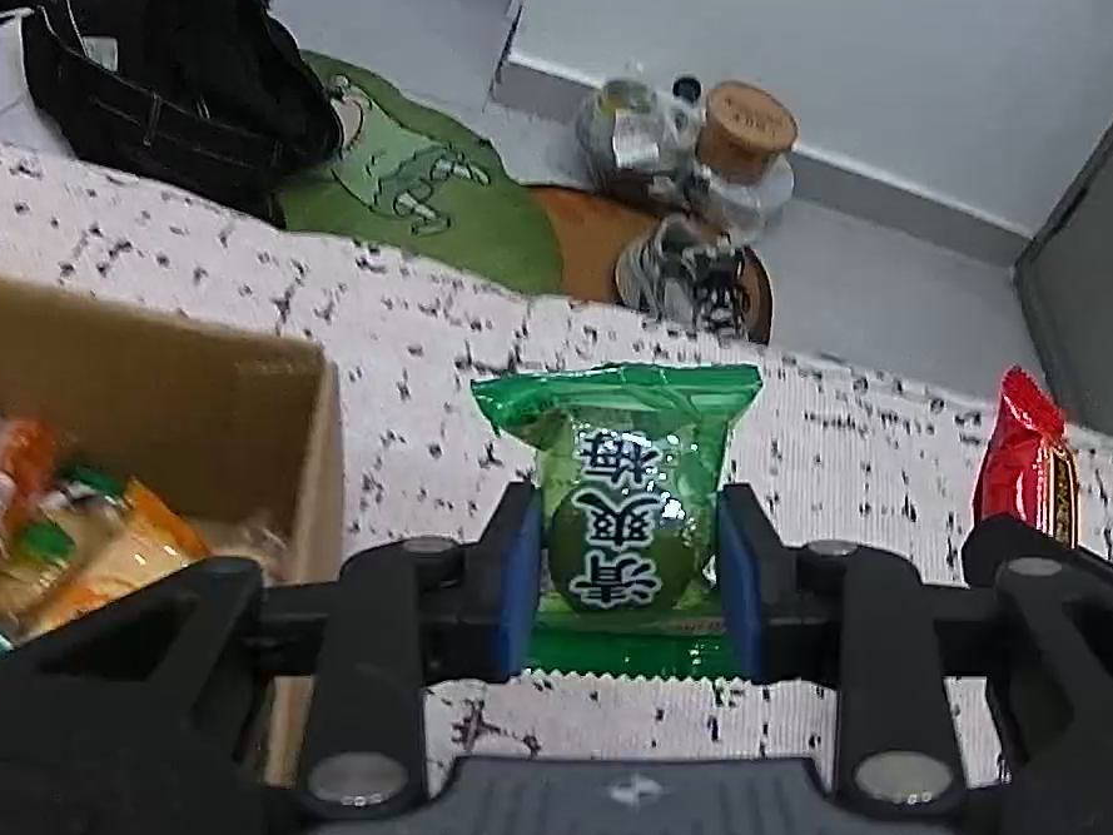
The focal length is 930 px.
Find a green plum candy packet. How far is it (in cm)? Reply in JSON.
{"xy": [621, 488], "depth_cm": 14.1}
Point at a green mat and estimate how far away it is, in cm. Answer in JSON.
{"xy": [415, 188], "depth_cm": 118.5}
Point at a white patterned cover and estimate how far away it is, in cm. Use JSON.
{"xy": [893, 450], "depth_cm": 41.3}
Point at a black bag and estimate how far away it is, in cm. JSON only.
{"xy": [165, 75], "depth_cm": 90.7}
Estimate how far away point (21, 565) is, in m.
0.227
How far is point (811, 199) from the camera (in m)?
1.478
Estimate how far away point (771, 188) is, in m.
1.320
